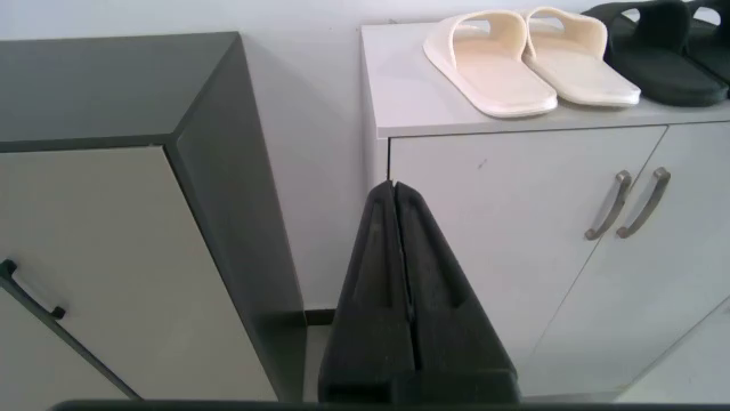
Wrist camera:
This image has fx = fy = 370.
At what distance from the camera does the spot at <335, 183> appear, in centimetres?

68.4cm

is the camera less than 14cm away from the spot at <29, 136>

no

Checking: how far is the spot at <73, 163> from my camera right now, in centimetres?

32.5cm

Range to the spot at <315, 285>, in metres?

0.880m

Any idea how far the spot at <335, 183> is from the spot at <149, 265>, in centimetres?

34.5cm

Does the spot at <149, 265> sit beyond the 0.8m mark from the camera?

no

